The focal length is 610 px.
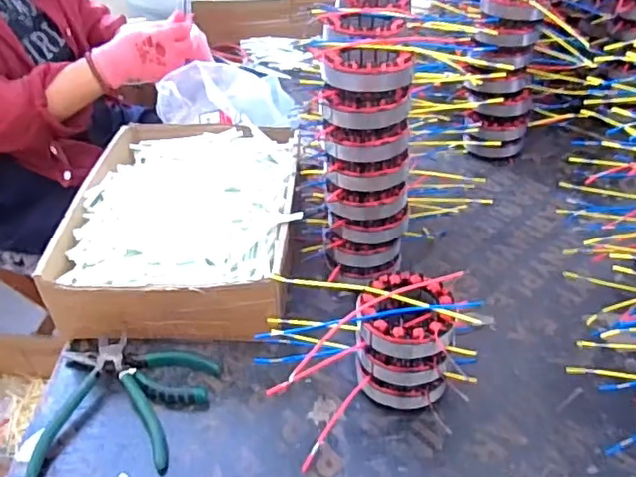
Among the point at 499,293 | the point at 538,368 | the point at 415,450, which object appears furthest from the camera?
the point at 499,293

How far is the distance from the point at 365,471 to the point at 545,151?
59.0cm

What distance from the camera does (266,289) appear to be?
596 millimetres

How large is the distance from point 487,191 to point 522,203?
48 millimetres

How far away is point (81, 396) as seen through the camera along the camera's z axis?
57.7 cm

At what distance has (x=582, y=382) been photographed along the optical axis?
58.3 cm

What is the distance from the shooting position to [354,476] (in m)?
0.52

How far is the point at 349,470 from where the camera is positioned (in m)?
0.52

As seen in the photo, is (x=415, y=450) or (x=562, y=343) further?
(x=562, y=343)

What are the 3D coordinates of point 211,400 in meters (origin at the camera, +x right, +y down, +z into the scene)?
(-0.102, 0.155, 0.586)

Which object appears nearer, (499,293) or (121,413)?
(121,413)

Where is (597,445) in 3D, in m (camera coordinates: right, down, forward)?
(0.243, 0.180, 0.532)

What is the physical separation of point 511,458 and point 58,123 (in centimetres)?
74.9

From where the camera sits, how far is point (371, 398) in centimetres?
57.5

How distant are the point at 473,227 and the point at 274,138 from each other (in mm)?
287

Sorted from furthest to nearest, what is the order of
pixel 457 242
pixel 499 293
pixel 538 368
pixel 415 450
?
pixel 457 242 > pixel 499 293 > pixel 538 368 > pixel 415 450

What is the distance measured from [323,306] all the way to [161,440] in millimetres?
221

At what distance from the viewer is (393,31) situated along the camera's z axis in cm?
61.2

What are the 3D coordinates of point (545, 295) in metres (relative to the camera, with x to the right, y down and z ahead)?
(0.255, 0.064, 0.686)

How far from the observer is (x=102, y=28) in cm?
113.2

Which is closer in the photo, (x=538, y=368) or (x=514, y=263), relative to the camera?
(x=538, y=368)

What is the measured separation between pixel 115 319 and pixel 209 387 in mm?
121

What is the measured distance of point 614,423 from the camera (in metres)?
0.55
